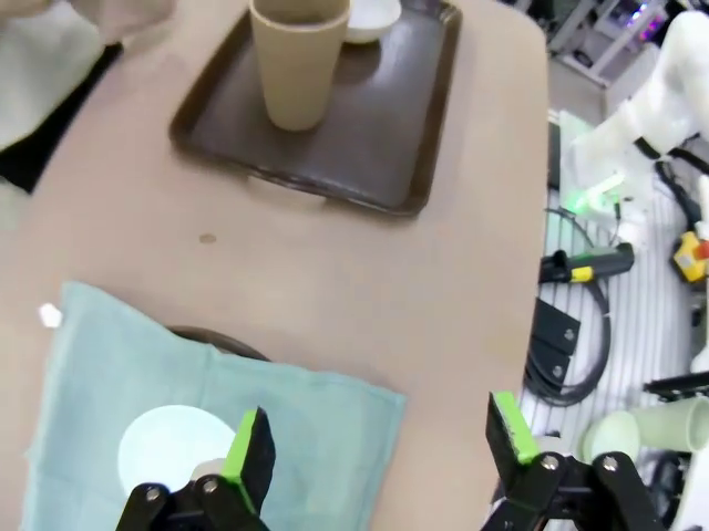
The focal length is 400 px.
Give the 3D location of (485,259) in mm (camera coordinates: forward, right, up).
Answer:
(440, 142, 33)

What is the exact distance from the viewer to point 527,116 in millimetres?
514

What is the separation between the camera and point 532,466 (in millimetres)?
91

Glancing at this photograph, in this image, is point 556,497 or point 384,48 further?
point 384,48

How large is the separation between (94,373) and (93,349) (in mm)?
24

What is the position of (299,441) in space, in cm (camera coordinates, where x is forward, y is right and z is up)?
(34.5, -5.6, -14.1)

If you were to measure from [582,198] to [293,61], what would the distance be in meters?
0.591

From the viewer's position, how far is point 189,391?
0.344 meters

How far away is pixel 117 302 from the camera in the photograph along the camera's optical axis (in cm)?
33.2

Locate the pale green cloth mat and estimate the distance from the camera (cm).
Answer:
(322, 433), 34.5 cm

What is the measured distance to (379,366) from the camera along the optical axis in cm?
38.8

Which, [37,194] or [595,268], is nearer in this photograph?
[37,194]

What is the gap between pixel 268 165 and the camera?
408mm

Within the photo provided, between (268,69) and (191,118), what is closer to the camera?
(268,69)

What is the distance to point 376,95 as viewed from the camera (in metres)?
0.460

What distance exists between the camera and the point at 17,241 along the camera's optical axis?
1.094ft

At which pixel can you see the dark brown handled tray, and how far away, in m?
(377, 134), 0.447 m

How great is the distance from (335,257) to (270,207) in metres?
0.086

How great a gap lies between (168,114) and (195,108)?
38 millimetres
